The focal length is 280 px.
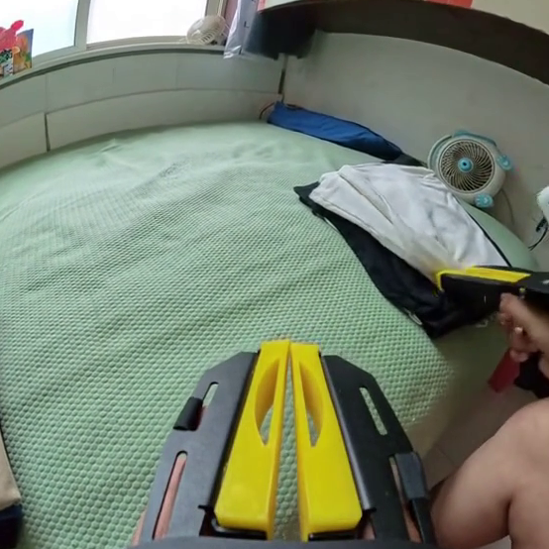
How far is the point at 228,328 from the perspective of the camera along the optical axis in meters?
0.382

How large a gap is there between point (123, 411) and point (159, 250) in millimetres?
324

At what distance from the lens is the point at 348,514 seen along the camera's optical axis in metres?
0.049

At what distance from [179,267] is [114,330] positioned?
16.1 centimetres

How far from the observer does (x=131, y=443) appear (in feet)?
0.772

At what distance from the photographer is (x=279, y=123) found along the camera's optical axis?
5.928 ft

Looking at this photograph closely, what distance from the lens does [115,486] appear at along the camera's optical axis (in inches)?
7.81

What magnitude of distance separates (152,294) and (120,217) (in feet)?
0.983

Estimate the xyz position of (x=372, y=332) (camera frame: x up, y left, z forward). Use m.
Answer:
(-0.082, -0.147, 0.396)

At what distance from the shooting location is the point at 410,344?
38.5 centimetres

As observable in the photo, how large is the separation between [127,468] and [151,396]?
3.43 inches

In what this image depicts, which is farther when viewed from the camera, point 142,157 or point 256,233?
point 142,157

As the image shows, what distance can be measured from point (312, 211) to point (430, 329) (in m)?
0.391

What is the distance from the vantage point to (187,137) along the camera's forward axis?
4.496ft

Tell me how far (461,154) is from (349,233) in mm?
965

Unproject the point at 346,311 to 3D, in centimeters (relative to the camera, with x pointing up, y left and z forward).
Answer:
(-5.5, -11.2, 42.7)

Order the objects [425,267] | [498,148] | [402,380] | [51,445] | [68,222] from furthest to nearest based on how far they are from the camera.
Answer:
[498,148], [68,222], [425,267], [402,380], [51,445]

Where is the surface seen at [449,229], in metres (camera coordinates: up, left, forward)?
(0.112, -0.346, 0.509)

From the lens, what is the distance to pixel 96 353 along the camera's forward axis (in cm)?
32.1

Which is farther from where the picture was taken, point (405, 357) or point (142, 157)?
point (142, 157)

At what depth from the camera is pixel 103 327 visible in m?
0.356

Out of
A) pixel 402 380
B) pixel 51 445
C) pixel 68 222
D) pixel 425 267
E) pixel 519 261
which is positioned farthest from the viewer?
pixel 519 261

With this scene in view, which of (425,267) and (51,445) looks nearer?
(51,445)
